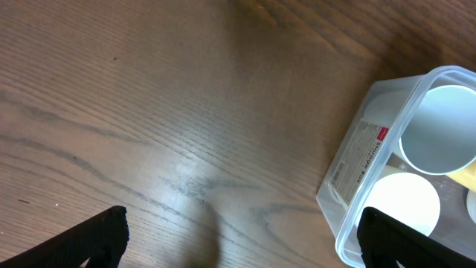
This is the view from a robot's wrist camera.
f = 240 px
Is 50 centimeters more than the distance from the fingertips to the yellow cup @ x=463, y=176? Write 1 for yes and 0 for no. 1
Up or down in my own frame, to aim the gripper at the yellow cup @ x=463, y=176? down
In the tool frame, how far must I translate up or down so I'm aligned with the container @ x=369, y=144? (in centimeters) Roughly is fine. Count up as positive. -3
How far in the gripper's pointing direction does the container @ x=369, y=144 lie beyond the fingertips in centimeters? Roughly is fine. 13
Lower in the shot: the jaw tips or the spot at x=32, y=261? the spot at x=32, y=261
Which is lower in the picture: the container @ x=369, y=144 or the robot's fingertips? the robot's fingertips
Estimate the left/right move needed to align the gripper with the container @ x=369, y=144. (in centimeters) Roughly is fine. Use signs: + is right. 12
